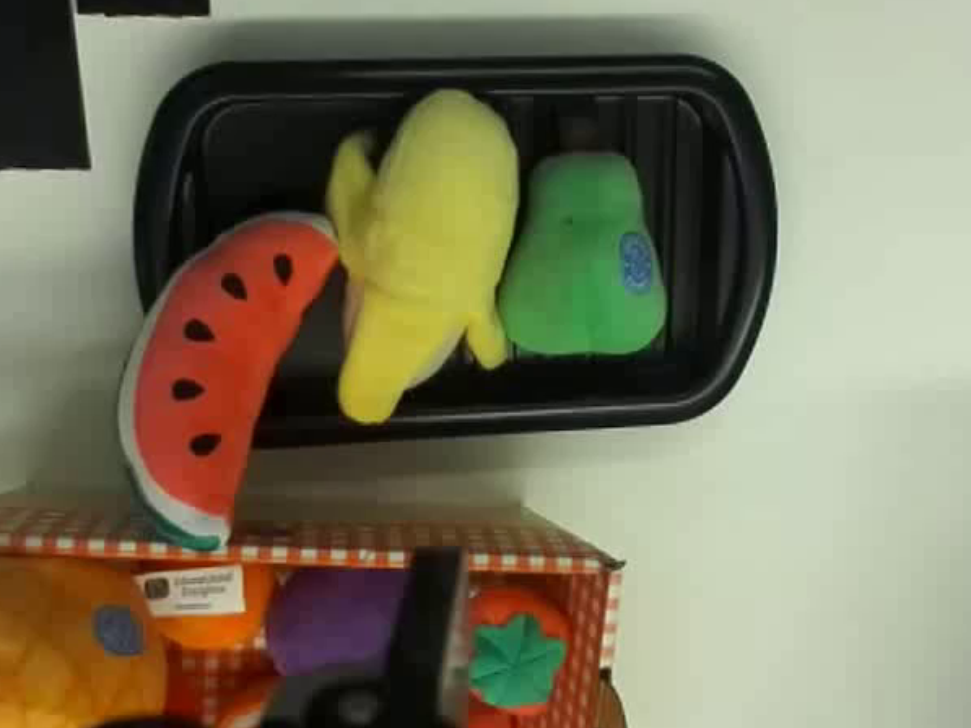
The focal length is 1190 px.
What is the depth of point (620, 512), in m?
0.553
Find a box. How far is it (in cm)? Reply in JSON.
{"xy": [72, 524], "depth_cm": 43.6}
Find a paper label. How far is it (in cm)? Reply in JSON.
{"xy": [202, 589], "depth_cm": 47.1}
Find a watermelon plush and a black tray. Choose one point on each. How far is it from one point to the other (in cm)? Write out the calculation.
Watermelon plush: pixel (239, 293), depth ≈ 42.7 cm
Black tray: pixel (254, 122), depth ≈ 46.4 cm
Gap across the image ≈ 7.1 cm
Depth gap = 46.4 - 42.7 = 3.7 cm
Distance = sqrt(gap across the image^2 + depth gap^2) = sqrt(7.1^2 + 3.7^2) = 8.0 cm
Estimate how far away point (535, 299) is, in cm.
46.3
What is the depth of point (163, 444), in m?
0.406
